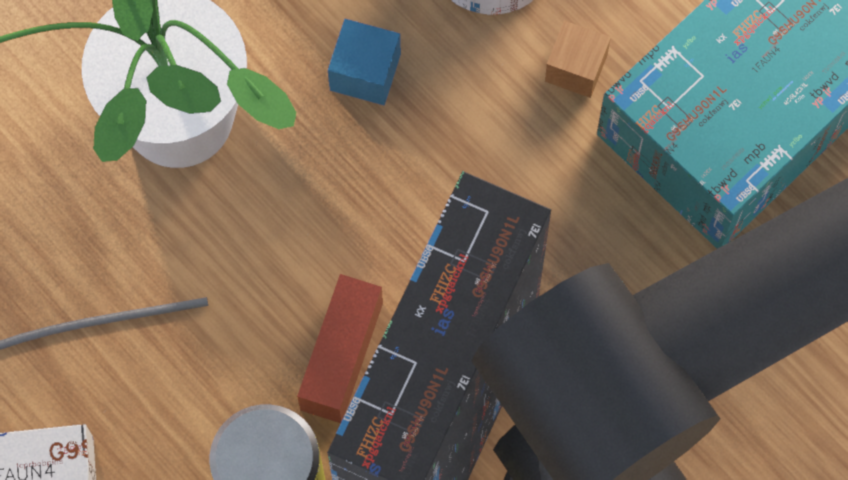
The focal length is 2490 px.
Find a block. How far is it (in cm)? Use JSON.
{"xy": [577, 59], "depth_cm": 165.6}
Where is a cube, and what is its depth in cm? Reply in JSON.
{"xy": [364, 61], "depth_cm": 165.1}
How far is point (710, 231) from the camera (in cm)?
163.5
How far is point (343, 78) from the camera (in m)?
1.655
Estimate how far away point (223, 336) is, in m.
1.636
